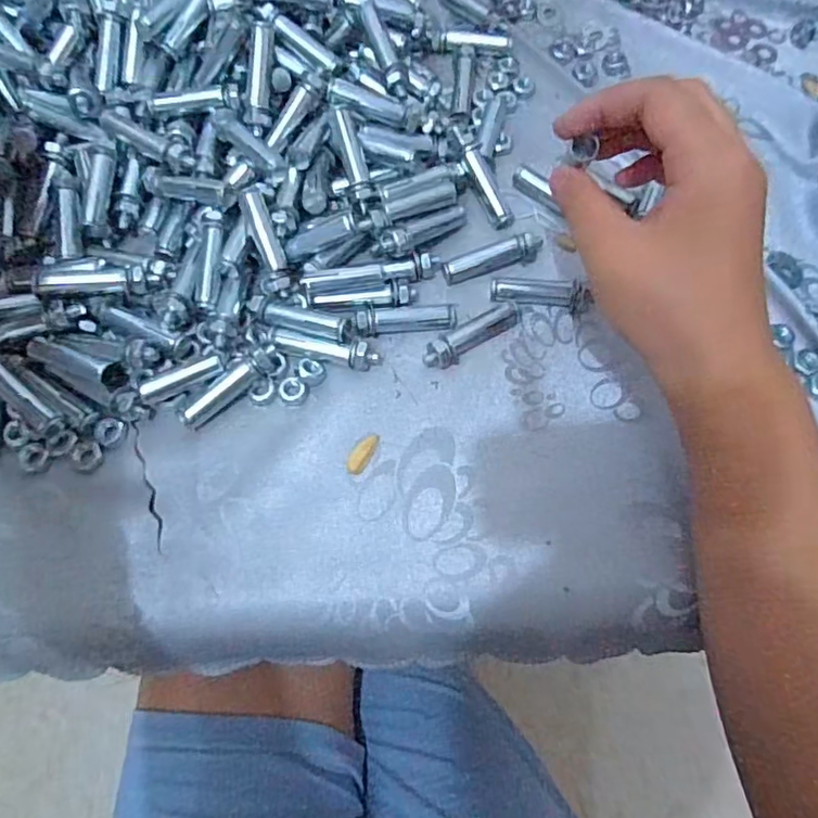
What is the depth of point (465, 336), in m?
0.304
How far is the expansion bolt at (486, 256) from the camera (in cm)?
32.5
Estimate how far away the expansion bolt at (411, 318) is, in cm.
31.3
